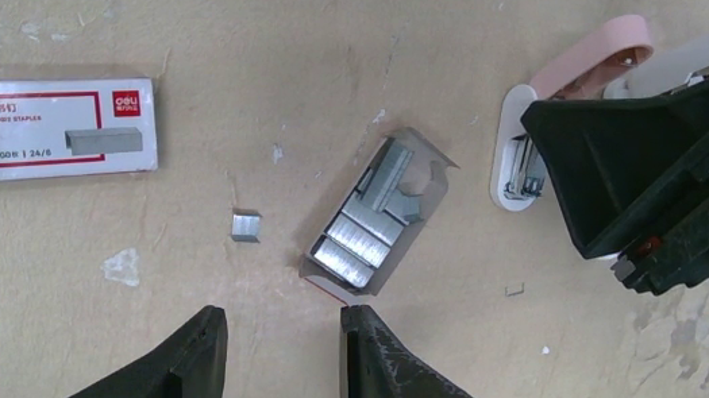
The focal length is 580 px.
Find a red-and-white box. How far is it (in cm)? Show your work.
Pixel: (66, 127)
Edge pixels: (56, 81), (57, 175)
Span in the image = sqrt((57 - 56)**2 + (175 - 81)**2) = 94 px
True span ~ 3.5 cm
Depth = focal length * true span / span in the image = 580 * 3.5 / 94 = 21.6 cm
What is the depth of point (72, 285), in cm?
24.7
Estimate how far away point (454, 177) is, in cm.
30.6
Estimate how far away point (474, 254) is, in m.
0.320
